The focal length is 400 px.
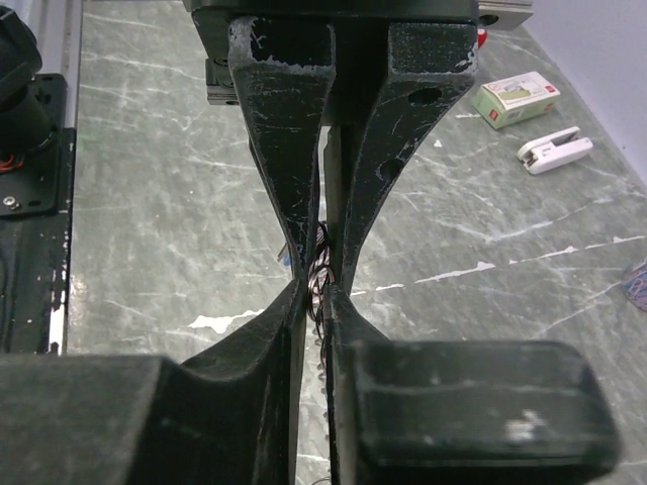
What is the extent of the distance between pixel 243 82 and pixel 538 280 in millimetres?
446

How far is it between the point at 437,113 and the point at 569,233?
1.525ft

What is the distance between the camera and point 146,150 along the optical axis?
45.3 centimetres

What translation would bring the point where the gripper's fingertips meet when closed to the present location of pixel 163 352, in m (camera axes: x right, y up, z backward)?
(-0.146, -0.083, -0.201)

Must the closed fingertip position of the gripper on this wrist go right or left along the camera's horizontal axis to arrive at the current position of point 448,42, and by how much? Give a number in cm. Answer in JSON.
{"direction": "right", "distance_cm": 2.9}

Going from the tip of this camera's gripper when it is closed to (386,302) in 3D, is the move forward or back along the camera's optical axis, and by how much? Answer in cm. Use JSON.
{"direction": "forward", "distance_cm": 25.5}

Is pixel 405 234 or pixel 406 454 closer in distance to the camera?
pixel 406 454

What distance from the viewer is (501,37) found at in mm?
673

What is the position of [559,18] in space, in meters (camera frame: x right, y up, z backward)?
(0.380, 0.368, -0.654)

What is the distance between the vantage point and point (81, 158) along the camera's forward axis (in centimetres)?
43.5

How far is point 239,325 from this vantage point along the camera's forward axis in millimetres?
371

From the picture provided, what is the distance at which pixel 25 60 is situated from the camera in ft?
1.14

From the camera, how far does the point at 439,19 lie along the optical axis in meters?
0.09

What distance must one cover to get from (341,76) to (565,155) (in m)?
0.51

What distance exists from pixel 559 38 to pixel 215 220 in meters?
0.64

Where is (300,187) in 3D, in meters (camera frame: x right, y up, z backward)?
(-0.010, 0.016, -0.125)

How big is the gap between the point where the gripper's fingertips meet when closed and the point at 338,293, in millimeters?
25

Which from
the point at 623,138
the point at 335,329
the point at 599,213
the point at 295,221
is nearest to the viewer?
the point at 335,329

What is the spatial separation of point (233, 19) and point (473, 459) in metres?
0.09

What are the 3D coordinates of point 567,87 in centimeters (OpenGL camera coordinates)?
(38.1, 24.5, -63.3)

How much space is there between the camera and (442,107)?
100 mm

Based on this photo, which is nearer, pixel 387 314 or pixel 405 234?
pixel 387 314

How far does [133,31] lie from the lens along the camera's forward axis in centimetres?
54.7

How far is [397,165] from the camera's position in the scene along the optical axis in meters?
0.12

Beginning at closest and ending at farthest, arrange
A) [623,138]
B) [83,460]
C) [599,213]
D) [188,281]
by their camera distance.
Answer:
[83,460], [188,281], [599,213], [623,138]

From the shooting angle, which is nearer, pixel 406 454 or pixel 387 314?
pixel 406 454
